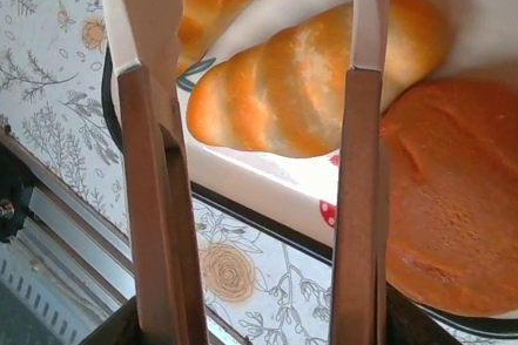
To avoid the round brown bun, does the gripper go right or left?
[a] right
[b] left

[b]

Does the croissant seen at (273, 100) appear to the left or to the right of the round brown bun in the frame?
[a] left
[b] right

[a]

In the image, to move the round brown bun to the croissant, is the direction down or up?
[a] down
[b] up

[b]

